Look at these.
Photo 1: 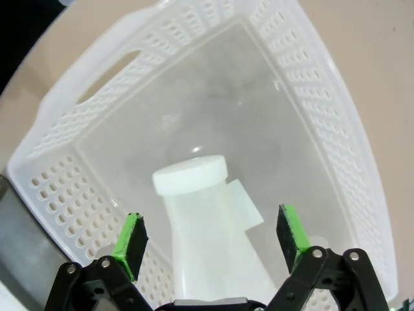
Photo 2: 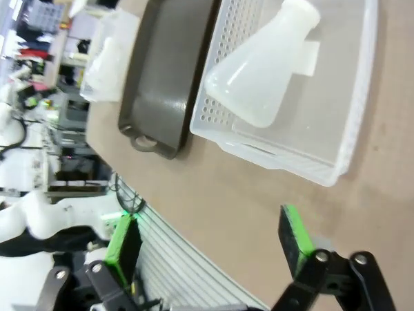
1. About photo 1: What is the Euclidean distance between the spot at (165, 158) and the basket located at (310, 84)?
~12.6 cm
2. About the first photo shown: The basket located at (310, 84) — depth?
~12.6 cm
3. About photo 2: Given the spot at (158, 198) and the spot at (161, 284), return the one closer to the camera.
the spot at (158, 198)
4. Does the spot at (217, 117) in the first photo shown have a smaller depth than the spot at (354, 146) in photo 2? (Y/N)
Y
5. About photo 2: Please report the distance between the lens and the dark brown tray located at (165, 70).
~53.4 cm
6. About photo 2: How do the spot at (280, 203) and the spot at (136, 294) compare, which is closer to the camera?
the spot at (280, 203)
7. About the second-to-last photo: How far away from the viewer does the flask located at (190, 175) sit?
~14.4 cm
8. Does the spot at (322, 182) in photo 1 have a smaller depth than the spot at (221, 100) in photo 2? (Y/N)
Y
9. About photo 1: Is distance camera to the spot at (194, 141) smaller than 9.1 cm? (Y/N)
N
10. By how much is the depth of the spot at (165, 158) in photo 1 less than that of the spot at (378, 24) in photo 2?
3.0 cm
